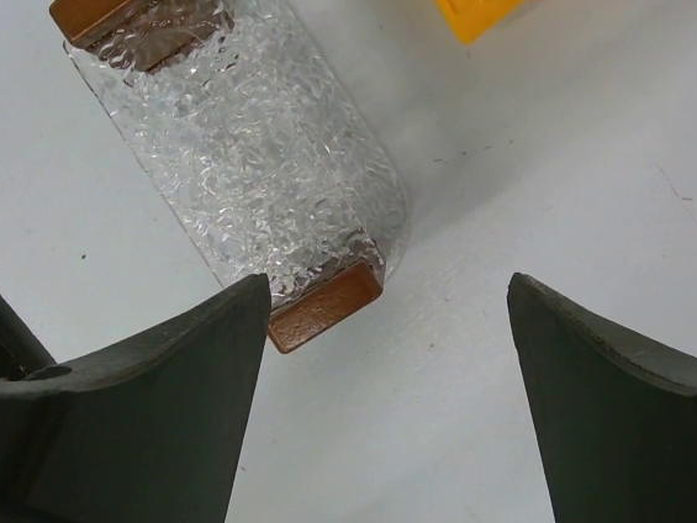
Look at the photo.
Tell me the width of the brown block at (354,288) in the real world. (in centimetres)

Somewhere near 1.9cm.

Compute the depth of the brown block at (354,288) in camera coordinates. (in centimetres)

That's 22.8cm.

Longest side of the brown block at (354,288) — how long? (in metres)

Somewhere around 0.059m.

